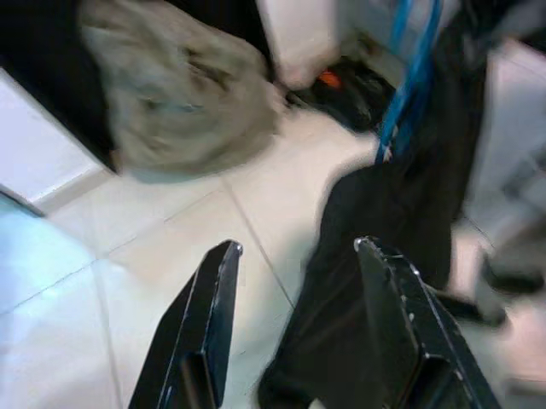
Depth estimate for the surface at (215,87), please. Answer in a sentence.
The distance between the lens and the surface at (215,87) is 102.4 centimeters.
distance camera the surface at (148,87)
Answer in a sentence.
In camera coordinates, the surface at (148,87) has a depth of 96.6 centimeters.
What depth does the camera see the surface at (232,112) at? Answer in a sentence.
The scene depth at the surface at (232,112) is 105.0 centimeters.
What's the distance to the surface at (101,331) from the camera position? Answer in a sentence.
Looking through the camera, the surface at (101,331) is about 101.7 centimeters away.
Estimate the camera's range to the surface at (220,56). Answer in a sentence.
The estimated depth of the surface at (220,56) from the camera is 98.5 centimeters.
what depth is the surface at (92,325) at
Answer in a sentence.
From the lens, the surface at (92,325) is about 103.2 centimeters away.
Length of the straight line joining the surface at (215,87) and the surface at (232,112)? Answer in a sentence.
As the crow flies, the surface at (215,87) to the surface at (232,112) is 8.8 centimeters.
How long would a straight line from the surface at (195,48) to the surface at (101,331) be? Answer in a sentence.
The direct distance between the surface at (195,48) and the surface at (101,331) works out to 87.0 centimeters.
